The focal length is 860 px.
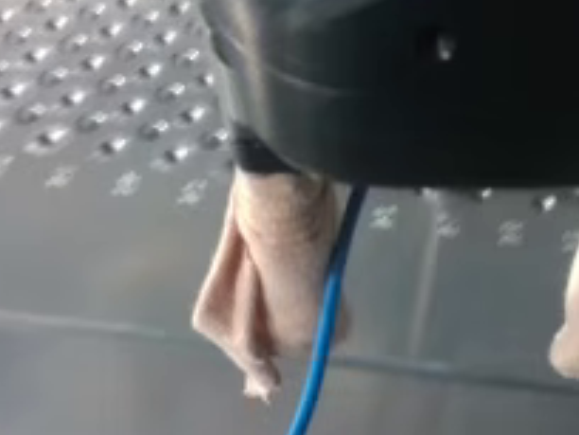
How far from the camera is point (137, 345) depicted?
23.3cm

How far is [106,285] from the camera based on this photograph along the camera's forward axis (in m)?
0.248

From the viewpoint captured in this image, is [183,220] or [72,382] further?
[183,220]

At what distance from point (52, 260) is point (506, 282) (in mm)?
129

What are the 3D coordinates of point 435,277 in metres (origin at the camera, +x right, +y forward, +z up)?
(0.042, 0.248, -0.017)

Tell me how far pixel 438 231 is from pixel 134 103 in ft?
0.374

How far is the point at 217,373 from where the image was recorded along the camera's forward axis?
0.226 m

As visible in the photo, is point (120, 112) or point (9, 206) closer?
point (9, 206)

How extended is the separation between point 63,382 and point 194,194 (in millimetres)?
73

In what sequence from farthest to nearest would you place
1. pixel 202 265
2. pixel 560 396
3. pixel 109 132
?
pixel 109 132 > pixel 202 265 > pixel 560 396

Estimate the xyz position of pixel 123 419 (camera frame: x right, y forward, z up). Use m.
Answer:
(-0.040, 0.217, -0.050)

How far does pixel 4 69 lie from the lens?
0.316 meters

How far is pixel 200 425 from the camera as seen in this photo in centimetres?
21.6

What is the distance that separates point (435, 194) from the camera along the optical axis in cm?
27.2

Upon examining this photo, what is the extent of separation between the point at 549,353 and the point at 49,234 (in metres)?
0.146

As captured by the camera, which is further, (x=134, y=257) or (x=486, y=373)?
(x=134, y=257)

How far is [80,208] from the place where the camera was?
0.882 feet

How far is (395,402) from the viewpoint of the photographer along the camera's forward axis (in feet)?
0.717

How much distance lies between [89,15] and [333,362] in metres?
0.183

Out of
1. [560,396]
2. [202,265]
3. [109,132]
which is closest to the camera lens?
[560,396]

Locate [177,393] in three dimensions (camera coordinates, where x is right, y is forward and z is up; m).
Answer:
(-0.028, 0.222, -0.045)

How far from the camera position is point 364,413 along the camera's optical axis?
0.217 m

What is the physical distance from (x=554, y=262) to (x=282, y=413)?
95 mm
